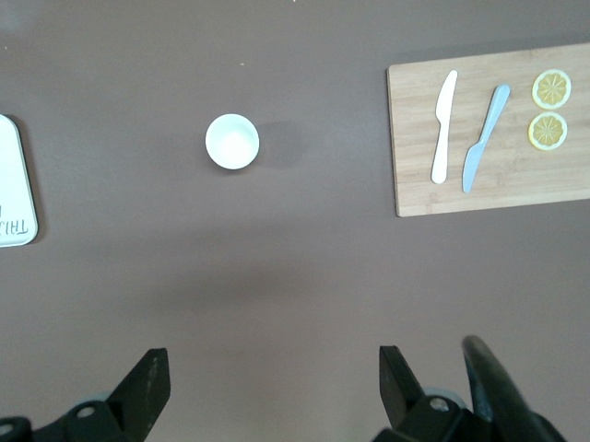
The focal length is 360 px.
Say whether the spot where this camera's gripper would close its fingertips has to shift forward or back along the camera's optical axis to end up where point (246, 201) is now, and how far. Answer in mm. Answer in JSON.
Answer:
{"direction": "forward", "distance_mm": 431}

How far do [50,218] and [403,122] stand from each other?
61.1 cm

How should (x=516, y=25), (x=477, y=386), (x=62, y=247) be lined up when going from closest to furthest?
(x=477, y=386)
(x=516, y=25)
(x=62, y=247)

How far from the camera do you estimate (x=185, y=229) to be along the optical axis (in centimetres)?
60.4

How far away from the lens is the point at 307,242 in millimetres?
601

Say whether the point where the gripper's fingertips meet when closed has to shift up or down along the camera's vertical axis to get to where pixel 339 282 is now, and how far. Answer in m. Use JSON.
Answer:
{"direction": "down", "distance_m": 0.042}

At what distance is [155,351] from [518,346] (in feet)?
2.181

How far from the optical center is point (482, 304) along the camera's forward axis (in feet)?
1.993

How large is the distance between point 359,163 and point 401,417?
49.7 centimetres

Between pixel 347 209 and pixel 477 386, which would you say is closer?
pixel 477 386

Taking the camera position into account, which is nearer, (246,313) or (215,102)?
(215,102)

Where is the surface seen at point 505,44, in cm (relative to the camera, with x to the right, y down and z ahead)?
(32.6, -27.8, 55.2)

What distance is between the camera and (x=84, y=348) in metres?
0.636

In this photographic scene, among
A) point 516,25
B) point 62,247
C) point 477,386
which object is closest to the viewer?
point 477,386

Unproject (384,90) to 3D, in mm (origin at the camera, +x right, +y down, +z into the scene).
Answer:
(140, -210, 566)

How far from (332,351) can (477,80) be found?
50.3cm

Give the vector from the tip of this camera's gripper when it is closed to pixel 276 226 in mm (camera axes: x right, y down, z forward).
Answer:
(-24, -52, 436)

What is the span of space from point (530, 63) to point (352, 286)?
44.8 centimetres

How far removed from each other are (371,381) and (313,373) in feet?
0.342

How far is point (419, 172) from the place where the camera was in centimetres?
56.8

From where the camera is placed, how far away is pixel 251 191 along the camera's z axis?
1.945 ft

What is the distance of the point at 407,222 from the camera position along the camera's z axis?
23.32 inches

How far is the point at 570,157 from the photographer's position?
0.561 metres

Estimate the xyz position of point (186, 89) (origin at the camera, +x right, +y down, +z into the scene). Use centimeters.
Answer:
(-17.9, -21.5, 57.4)

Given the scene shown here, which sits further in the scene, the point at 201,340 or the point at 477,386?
the point at 201,340

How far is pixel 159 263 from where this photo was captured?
2.009 ft

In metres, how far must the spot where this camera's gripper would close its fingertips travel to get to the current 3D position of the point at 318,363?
0.504
